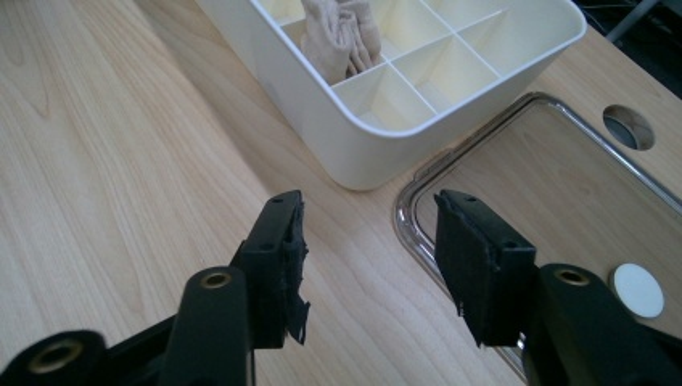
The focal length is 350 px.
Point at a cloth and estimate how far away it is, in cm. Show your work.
Pixel: (341, 36)
Edges: (301, 41), (380, 41)
Size in pixels = 380 − 301 = 79 px
Physical size ≈ 5.0 cm
Depth = focal length × physical size ÷ size in pixels = 350 × 5.0 ÷ 79 = 22.2 cm
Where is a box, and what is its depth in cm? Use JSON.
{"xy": [467, 49], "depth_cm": 24.5}
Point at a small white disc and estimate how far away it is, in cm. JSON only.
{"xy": [636, 287], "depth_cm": 23.2}
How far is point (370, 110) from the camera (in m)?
0.255
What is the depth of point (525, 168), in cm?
26.7
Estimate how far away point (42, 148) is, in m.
0.211
